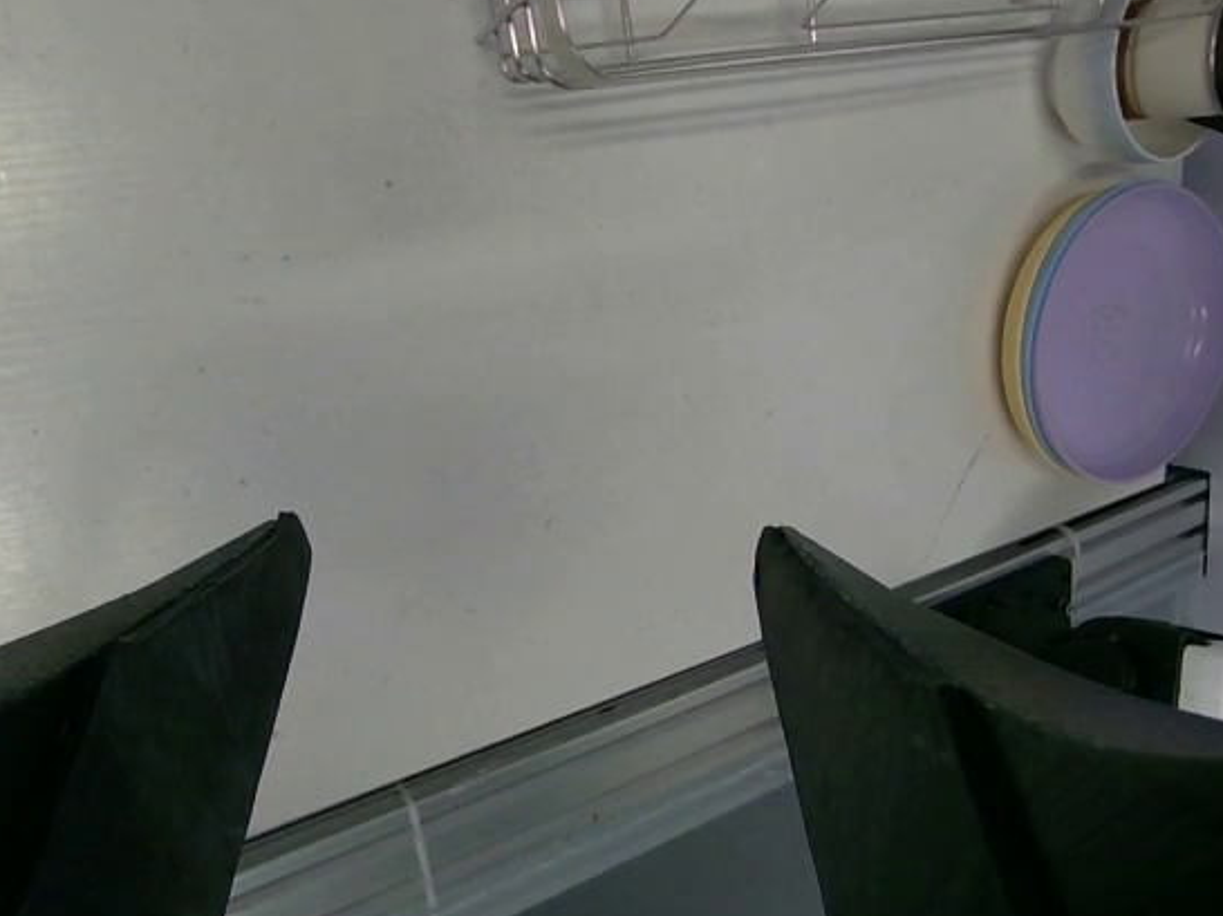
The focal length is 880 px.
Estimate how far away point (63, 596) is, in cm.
35.3
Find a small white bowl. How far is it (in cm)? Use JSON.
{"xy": [1083, 81], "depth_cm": 51.3}
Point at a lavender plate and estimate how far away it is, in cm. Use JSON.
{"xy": [1132, 339], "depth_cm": 60.6}
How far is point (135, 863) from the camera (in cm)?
9.2
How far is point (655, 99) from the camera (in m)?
0.433
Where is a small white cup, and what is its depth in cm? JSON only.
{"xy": [1201, 32], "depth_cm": 47.4}
